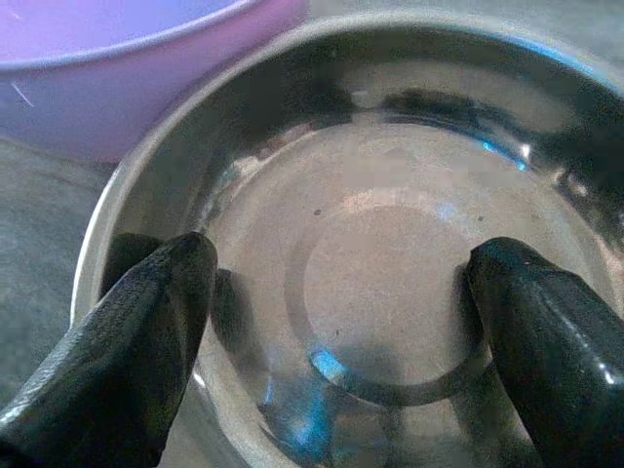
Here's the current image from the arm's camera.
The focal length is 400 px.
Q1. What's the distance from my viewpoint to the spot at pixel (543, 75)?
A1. around 10.9 centimeters

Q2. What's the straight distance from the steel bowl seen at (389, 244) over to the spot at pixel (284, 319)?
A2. around 3.6 centimeters

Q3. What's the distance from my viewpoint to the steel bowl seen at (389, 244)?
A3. around 11.1 centimeters

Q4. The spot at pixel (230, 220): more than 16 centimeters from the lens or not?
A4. no

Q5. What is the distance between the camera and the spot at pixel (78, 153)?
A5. around 12.5 centimeters

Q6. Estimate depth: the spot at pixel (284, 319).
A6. around 10.5 centimeters

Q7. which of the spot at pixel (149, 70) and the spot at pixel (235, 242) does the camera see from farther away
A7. the spot at pixel (235, 242)

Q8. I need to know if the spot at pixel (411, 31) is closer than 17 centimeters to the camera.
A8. yes

